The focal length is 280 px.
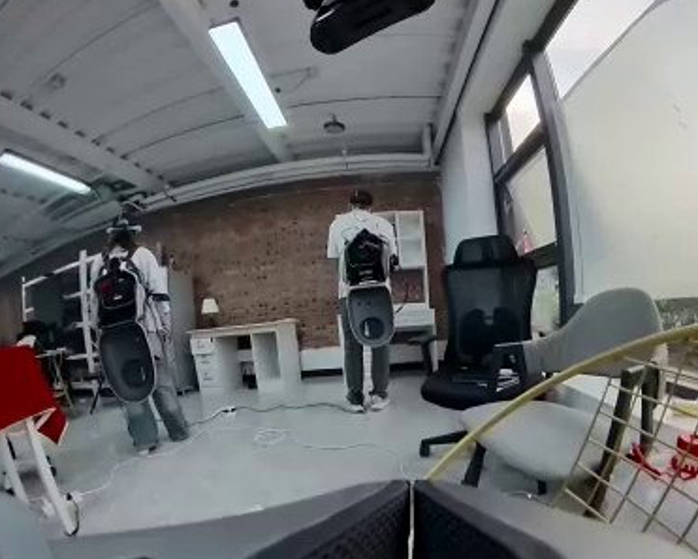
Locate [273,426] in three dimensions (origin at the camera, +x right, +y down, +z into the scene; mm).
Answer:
(-582, 1021, 1887)

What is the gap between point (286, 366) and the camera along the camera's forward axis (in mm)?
2970

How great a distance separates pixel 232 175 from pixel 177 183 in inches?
50.27

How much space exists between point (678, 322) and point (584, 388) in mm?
512

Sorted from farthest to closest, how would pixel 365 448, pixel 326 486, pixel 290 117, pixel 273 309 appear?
pixel 273 309, pixel 290 117, pixel 365 448, pixel 326 486

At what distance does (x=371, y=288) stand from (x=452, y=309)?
62.8 cm

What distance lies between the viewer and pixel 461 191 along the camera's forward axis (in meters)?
2.534

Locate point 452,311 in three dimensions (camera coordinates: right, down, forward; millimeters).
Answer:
(546, 159, 1440)

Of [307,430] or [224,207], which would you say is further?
[224,207]

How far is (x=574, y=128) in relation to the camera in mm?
1275

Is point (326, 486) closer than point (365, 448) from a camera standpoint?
Yes

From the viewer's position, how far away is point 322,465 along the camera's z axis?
1.260 meters

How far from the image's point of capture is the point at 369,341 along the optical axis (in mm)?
1835

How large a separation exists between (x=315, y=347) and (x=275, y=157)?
7.615 ft

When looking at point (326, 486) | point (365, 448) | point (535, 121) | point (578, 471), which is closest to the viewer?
point (578, 471)

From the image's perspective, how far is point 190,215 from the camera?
384.2cm

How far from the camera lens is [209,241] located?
376.0 cm

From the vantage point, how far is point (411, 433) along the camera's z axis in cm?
149.4

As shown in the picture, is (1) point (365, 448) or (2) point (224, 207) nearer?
(1) point (365, 448)

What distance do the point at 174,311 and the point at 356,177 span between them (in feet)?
8.786

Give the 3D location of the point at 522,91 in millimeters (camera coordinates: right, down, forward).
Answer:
(1233, -1556, 1862)

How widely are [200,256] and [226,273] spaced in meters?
0.461

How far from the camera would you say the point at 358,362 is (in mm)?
2102
